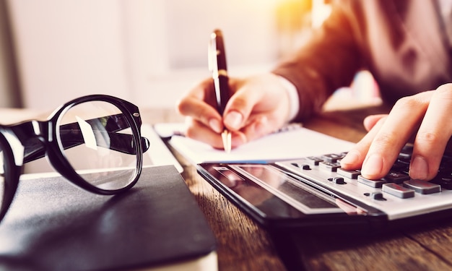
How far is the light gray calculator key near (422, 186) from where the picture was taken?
23.2 cm.
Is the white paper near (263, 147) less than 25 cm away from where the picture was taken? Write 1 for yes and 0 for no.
0
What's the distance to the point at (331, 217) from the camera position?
20.9 cm.
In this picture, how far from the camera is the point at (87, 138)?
26.9 cm.
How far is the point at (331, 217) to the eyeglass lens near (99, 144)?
14.1 cm.
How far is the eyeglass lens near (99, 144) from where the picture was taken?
27.5 cm.
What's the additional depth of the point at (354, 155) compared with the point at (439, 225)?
4.4 cm.
